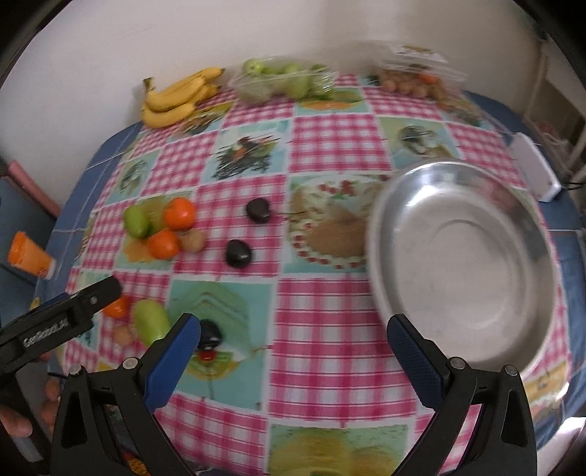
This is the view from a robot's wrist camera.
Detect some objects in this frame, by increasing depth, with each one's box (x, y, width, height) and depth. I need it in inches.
1. green mango: [131, 299, 39, 47], 6.6 in
2. green mango: [123, 205, 26, 34], 9.2 in
3. clear container of green fruit: [228, 57, 108, 48], 11.1 in
4. yellow banana bunch: [141, 67, 84, 61], 13.7 in

